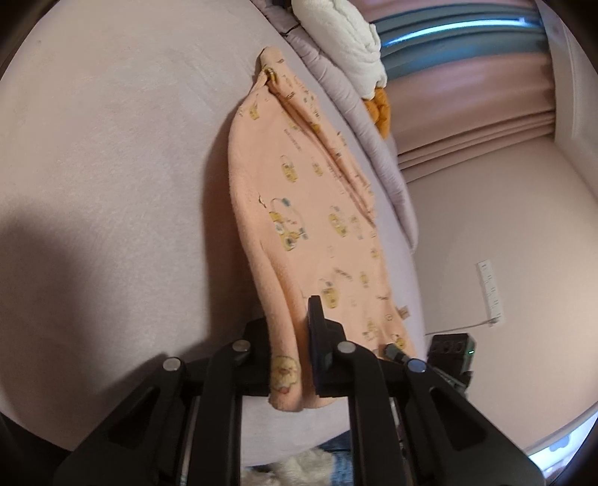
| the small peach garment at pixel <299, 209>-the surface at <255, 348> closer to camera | the surface at <255, 348> |
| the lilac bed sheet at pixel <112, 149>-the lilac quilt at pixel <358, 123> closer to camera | the lilac bed sheet |
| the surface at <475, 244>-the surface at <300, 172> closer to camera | the surface at <300, 172> |
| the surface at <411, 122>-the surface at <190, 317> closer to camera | the surface at <190, 317> |
